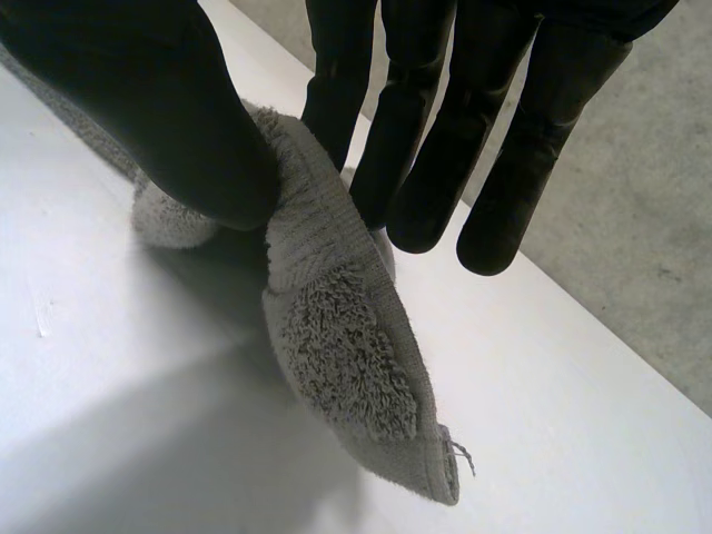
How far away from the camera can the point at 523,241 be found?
67.3cm

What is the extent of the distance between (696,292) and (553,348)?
268mm

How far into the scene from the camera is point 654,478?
0.374m

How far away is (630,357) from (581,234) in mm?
181

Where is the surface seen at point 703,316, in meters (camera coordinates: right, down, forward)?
(0.464, 0.070, 0.572)

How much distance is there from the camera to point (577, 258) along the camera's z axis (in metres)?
0.638

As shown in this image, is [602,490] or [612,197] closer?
[602,490]

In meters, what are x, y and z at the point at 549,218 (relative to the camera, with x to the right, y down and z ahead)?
(0.292, -0.066, 0.647)

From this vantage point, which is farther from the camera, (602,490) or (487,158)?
(487,158)

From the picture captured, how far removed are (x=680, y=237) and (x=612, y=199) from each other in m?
0.095

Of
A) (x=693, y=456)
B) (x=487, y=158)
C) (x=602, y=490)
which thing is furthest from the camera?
(x=487, y=158)

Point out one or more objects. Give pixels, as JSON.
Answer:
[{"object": "towel", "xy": [345, 356]}]

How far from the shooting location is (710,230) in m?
0.551

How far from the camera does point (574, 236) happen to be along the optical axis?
0.634 meters

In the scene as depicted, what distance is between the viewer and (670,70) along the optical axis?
54.0 cm

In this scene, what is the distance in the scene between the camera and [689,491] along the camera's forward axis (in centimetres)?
39.5

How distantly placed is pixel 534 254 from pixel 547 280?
4.8 cm

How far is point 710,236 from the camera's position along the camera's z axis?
0.552m
